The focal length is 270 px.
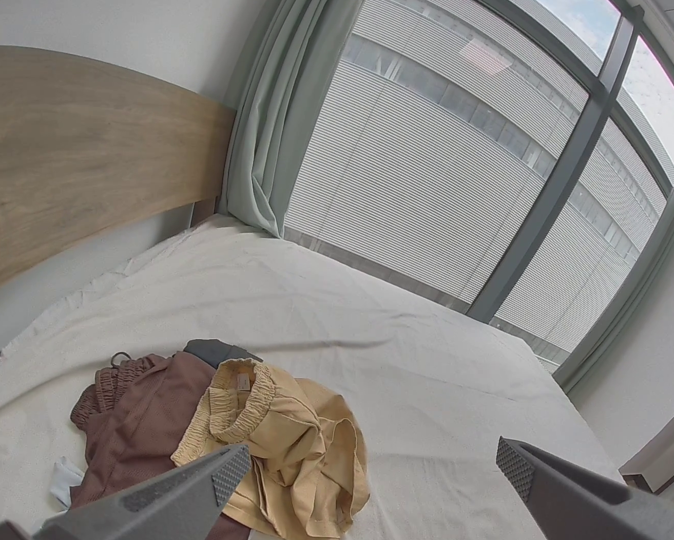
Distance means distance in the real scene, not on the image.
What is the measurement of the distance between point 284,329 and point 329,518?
0.460 meters

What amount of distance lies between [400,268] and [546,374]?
1035 millimetres

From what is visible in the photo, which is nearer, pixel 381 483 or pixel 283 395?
pixel 283 395

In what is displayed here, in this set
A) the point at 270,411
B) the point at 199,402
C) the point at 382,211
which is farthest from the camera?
the point at 382,211

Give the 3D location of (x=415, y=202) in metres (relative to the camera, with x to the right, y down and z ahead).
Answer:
(0.390, -0.354, 1.322)

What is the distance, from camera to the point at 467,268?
146.2cm

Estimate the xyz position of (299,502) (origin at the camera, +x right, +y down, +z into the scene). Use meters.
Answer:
(-0.060, 0.307, 0.274)

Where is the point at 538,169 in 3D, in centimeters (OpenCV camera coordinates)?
(113.0, -62.6, 125.1)

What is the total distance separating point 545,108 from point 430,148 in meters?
0.765

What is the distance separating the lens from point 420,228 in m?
1.372

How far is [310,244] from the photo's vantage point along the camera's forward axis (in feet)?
4.547

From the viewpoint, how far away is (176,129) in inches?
29.16

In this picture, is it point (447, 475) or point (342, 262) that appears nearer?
point (447, 475)

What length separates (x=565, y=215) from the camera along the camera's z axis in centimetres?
122.9

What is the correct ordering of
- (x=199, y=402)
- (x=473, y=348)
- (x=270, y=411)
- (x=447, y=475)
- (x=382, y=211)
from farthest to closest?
(x=382, y=211) → (x=473, y=348) → (x=447, y=475) → (x=199, y=402) → (x=270, y=411)

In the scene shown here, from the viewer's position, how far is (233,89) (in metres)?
1.025

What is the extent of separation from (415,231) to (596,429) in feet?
6.287

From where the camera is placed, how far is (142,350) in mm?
432

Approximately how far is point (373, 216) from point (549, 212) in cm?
99.9

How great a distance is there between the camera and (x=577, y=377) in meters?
1.396

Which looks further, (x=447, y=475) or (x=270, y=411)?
(x=447, y=475)

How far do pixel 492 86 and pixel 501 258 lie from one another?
3.197 ft

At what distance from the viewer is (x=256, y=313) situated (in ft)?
2.261
